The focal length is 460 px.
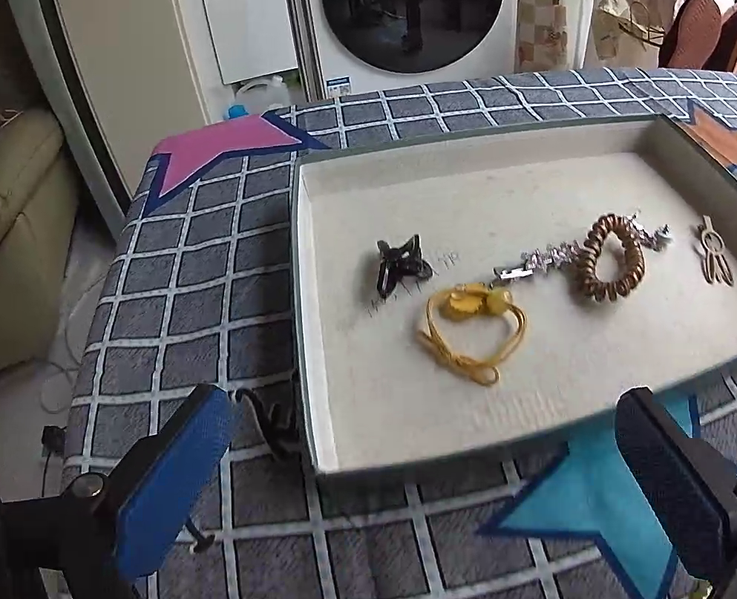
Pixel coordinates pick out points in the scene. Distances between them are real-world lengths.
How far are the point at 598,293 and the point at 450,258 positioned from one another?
0.087m

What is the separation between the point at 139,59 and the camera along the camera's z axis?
0.763 meters

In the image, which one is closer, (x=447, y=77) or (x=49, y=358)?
(x=49, y=358)

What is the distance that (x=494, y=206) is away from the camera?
0.286m

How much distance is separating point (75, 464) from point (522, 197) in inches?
12.66

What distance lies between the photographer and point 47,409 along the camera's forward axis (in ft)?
2.809

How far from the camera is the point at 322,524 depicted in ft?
0.585

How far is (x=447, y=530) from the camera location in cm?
16.9

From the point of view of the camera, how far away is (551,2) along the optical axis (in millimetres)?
1086

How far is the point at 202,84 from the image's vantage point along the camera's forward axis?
0.880 meters

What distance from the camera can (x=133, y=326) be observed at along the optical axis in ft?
0.861

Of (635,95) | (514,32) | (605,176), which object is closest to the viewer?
(605,176)

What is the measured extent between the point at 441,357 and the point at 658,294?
0.131m

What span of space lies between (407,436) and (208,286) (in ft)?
0.520

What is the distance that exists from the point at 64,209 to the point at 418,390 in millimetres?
1027

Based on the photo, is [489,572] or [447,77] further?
[447,77]

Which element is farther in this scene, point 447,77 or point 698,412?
point 447,77

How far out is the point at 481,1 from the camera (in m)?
1.030

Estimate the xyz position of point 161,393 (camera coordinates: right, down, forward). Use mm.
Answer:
(-115, 53, 232)

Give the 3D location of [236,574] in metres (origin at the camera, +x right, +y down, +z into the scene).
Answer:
(-0.060, 0.119, 0.167)

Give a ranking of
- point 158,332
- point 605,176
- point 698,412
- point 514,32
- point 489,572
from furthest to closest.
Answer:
point 514,32, point 605,176, point 158,332, point 698,412, point 489,572

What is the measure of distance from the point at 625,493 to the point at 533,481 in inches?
1.67

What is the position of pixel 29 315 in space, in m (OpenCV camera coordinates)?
(-0.697, 0.052, 0.749)
